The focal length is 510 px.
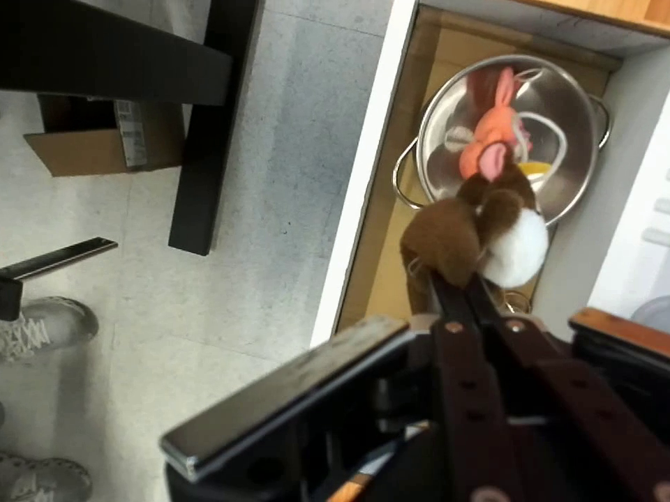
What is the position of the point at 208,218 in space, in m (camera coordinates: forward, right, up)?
(0.907, -0.218, 0.056)

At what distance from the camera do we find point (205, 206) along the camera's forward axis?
2.962ft

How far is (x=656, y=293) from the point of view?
11.56 inches

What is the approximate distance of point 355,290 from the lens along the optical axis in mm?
411

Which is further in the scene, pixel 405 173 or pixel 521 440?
pixel 405 173

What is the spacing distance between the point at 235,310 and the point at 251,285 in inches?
2.37

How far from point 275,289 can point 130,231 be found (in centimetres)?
28.6

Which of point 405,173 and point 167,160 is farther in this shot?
point 167,160

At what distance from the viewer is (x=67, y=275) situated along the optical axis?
1.01 metres

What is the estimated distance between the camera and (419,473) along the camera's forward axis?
8.2 centimetres

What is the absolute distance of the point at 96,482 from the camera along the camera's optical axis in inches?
44.21

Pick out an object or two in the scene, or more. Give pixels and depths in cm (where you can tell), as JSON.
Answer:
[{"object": "coral toy", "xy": [497, 124]}, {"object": "pot", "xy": [576, 171], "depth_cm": 33.8}]

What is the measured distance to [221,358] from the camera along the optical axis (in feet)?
3.28

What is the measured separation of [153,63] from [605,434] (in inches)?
23.96

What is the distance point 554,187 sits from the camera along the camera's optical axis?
1.135 ft

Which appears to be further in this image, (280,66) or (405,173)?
(280,66)

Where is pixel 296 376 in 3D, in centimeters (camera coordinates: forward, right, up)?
(10.6, -0.8, -2.6)

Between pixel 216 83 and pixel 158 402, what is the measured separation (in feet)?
2.10
